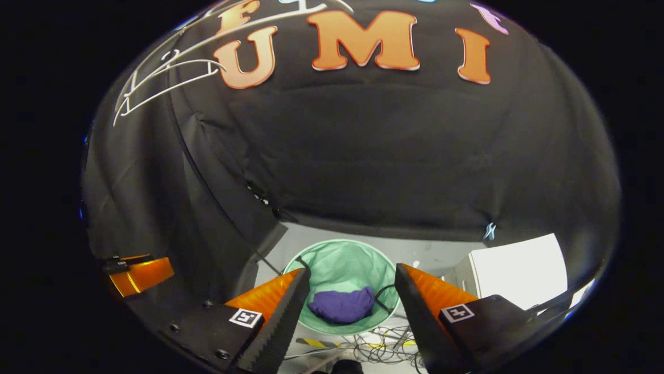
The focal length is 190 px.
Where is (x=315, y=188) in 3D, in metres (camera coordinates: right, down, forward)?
(-0.092, 0.010, 0.993)

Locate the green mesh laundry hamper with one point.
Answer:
[345,267]

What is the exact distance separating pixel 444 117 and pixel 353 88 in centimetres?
38.3

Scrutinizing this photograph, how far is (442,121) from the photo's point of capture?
601 millimetres

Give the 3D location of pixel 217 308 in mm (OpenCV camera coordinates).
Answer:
(-68, 75, 65)

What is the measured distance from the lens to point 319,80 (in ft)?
1.858

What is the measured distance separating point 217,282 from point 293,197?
0.747 m

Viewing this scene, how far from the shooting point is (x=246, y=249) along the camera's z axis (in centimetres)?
99.9

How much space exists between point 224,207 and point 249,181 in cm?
25.3

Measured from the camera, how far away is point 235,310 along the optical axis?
68 mm

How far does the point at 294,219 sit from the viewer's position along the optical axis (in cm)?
125.7

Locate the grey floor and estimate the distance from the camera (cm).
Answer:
(436,253), 104.2 cm

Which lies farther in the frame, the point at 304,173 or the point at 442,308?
the point at 304,173

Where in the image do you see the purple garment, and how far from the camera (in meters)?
(343, 305), 0.626 meters

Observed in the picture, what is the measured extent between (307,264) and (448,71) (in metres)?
0.991

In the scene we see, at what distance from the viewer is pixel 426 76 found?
491 mm

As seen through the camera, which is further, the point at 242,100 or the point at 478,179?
the point at 478,179

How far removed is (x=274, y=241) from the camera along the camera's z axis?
1085 mm

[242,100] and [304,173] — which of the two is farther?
[304,173]

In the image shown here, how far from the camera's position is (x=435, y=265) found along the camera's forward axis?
968 millimetres
